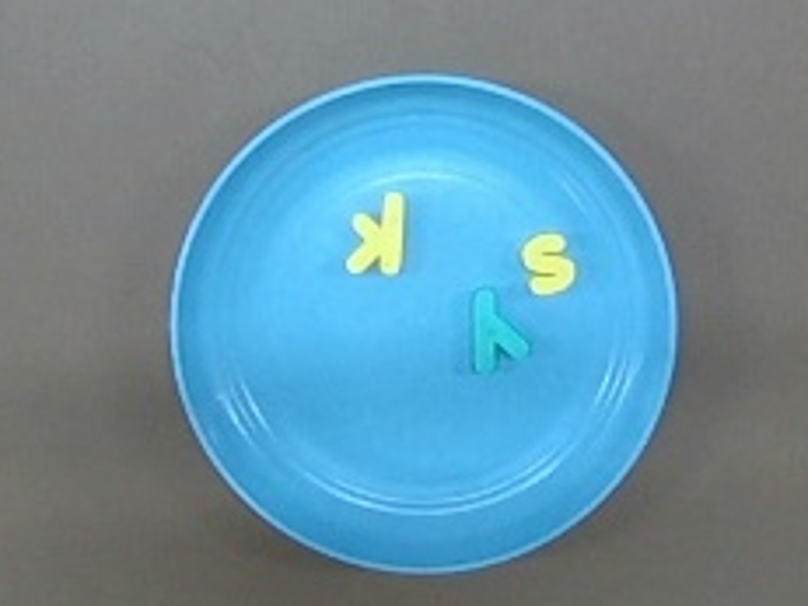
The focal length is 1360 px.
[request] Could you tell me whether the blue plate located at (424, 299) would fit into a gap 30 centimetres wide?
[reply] yes
